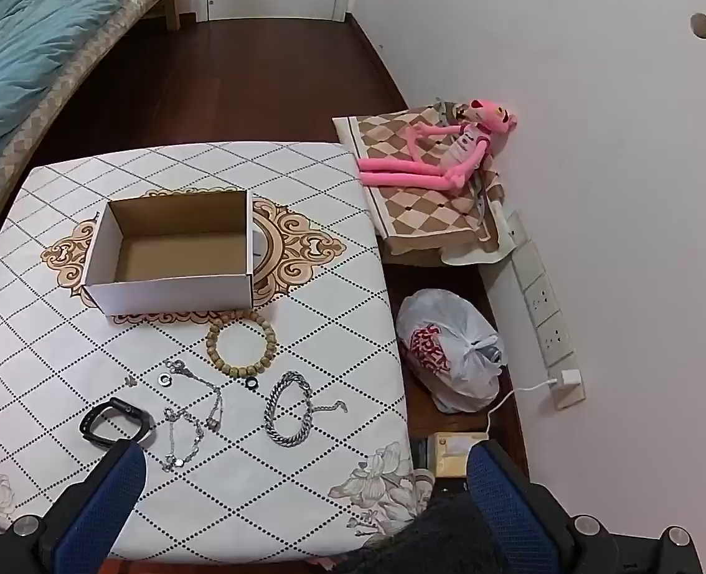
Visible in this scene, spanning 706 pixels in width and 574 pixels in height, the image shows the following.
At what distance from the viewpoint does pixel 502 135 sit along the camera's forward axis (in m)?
0.84

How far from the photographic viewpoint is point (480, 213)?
91.2 cm

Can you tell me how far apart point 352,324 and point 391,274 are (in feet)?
1.86

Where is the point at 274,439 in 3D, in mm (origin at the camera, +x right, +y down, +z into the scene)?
(-75, 148, 347)

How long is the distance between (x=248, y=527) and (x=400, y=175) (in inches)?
32.21

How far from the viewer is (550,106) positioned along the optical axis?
0.67 meters

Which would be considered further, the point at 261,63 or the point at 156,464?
the point at 261,63

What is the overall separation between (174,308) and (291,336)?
0.443 ft

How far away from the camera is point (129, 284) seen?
0.34 meters

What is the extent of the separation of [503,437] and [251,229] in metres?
0.75

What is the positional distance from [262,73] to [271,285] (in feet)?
4.98

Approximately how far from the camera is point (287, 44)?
5.858ft

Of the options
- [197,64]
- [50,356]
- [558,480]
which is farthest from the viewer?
[197,64]

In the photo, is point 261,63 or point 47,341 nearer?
point 47,341

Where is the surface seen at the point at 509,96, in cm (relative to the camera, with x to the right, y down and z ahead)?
(38.7, -46.7, 79.5)

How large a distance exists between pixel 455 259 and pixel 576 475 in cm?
54.0

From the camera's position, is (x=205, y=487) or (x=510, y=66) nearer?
(x=205, y=487)

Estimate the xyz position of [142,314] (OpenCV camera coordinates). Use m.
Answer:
(-0.238, 0.027, 0.390)

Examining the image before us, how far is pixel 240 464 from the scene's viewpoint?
1.081 feet

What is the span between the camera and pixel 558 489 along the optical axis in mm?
637

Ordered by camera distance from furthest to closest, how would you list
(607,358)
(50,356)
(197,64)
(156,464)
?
(197,64)
(607,358)
(50,356)
(156,464)

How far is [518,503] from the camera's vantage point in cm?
7.7

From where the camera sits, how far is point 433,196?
916mm
